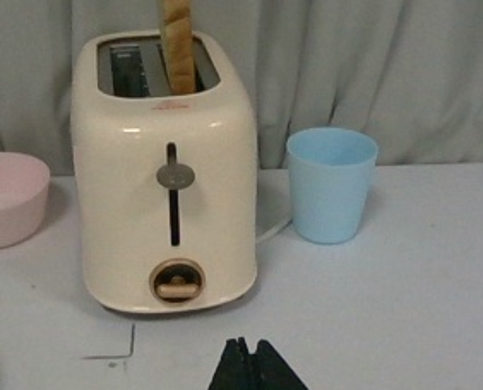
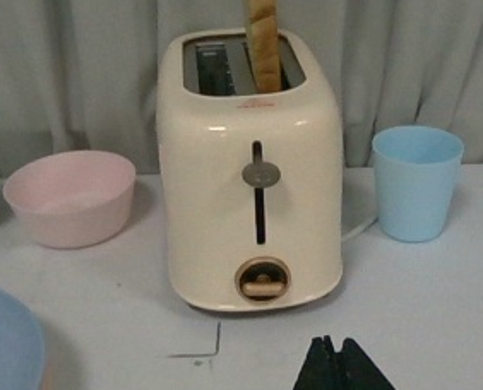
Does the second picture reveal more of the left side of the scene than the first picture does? Yes
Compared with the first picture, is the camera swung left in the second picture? Yes
